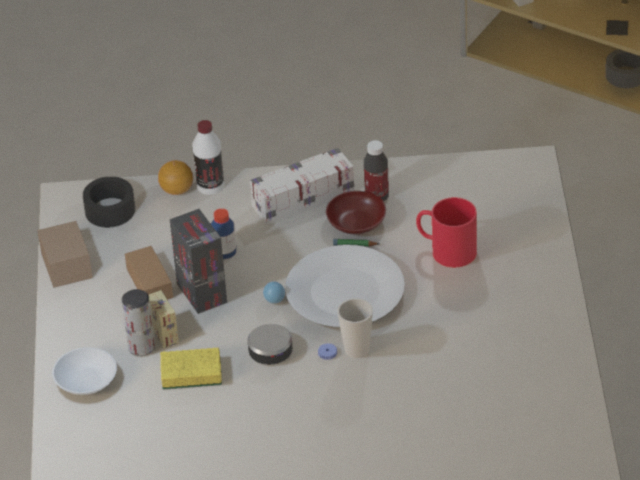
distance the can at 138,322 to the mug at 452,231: 0.64m.
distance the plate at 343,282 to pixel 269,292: 0.16m.
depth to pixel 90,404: 4.81m.
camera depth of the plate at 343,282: 5.02m.
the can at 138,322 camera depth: 4.84m.
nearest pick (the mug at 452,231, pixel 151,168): The mug at 452,231.
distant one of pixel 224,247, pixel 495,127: Pixel 495,127.
